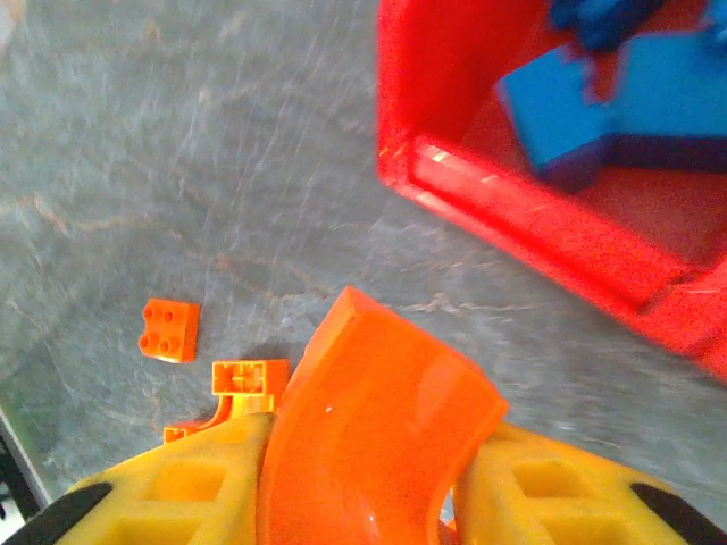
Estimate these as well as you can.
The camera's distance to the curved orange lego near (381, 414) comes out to 2.9 inches.
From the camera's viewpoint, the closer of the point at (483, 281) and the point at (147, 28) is the point at (483, 281).
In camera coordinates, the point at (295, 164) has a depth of 9.1 inches.
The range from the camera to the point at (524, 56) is 7.2 inches.
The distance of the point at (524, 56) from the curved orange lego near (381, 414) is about 6.6 inches.
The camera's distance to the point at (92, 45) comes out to 12.8 inches.
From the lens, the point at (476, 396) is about 2.9 inches away.
